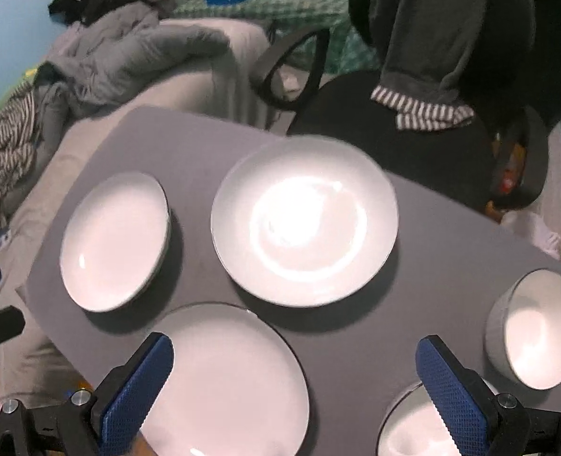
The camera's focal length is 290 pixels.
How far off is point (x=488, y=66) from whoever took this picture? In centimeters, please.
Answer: 45.3
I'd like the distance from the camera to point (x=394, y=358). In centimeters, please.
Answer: 22.0
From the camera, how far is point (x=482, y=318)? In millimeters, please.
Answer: 217
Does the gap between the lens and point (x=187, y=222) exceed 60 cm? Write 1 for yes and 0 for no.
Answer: 0
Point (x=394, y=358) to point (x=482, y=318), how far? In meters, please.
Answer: 0.097
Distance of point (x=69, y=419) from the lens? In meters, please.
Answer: 0.050
